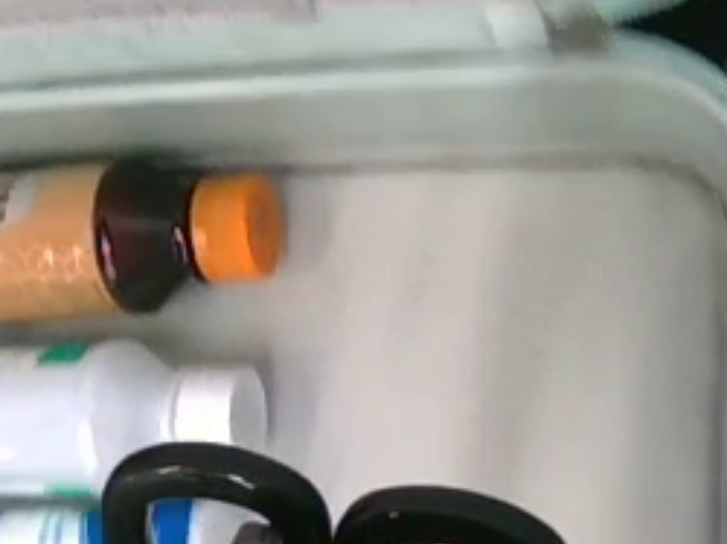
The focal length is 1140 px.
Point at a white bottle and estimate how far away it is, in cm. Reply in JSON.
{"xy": [1, 423], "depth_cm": 31.8}
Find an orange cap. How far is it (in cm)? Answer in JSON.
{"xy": [234, 208], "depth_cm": 30.4}
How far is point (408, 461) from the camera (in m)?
0.325
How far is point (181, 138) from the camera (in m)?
0.301
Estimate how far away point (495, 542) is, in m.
0.142
